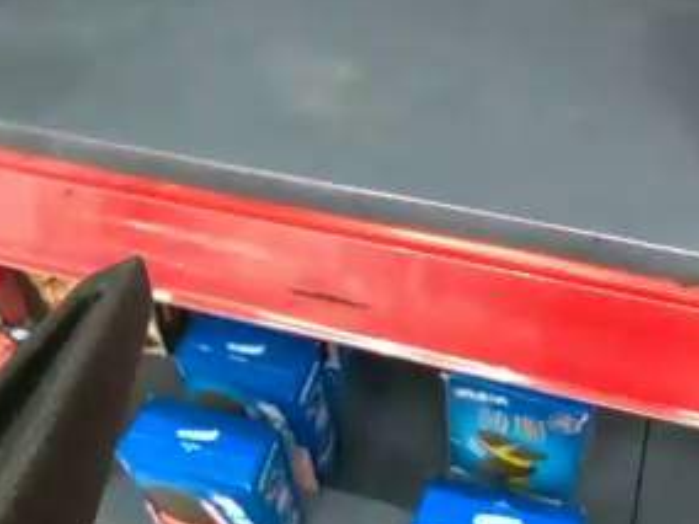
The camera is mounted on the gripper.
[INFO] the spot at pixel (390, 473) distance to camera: 62 centimetres.
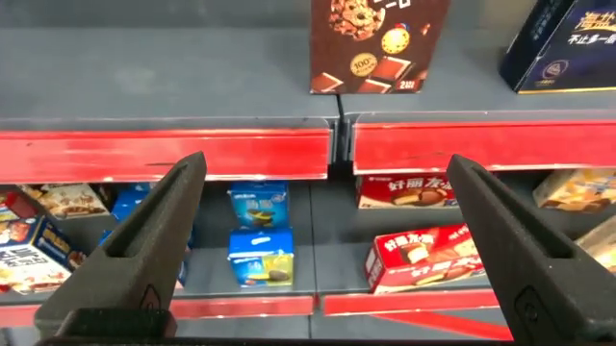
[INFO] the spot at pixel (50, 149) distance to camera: 23 centimetres.
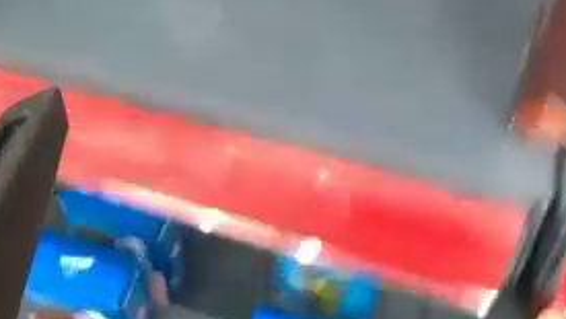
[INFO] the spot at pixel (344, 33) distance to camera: 30 centimetres.
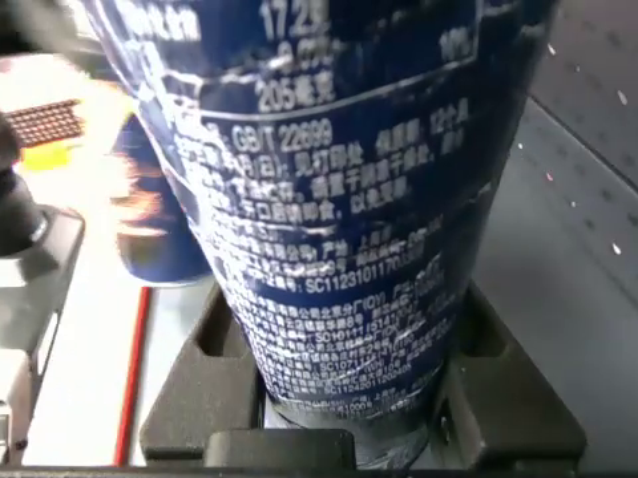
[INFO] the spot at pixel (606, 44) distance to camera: 28 centimetres.
